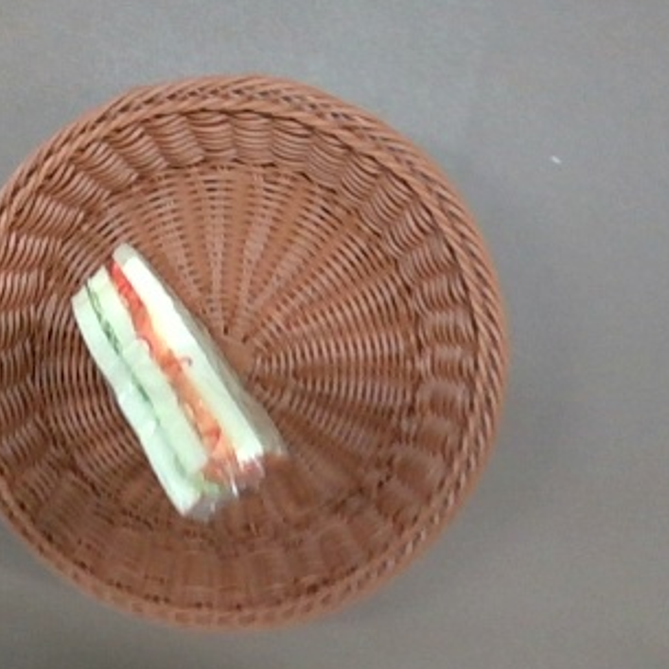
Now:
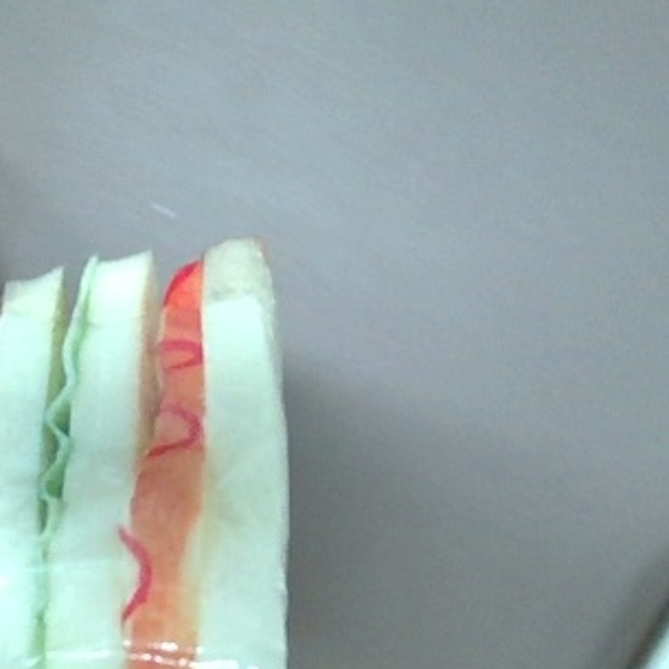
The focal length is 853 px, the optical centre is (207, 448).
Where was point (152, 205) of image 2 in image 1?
[547, 157]
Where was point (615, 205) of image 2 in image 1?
out of view
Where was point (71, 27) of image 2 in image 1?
[481, 49]
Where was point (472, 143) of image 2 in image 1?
out of view
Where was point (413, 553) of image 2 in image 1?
out of view
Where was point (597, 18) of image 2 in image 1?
out of view
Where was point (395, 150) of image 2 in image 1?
out of view
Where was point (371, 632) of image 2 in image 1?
out of view
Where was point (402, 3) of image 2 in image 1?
out of view
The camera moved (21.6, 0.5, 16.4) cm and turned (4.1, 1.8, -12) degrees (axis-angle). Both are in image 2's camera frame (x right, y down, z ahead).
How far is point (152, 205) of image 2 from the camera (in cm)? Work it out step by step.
Same point in image 1: (547, 157)
Lens distortion: small
Corrected for the turn = (547, 157) rotated by (-4.1, -1.8, 12) degrees = (556, 298)
Parallax in x = 556 - 152 = 404 px
Pixels from centre = 556 - 207 = 349 px
Depth = (focal length * move right - pixels from centre * move ahead) / parallax = (853 * 21.6 - 349 * 16.4) / 404 = (18424.8 - 5723.6) / 404 = 12701.2 / 404 = 31.4 cm
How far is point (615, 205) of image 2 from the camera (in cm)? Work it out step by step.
Same point in image 1: out of view, so can't triangulate
Depth by eye ≈ 30.5 cm
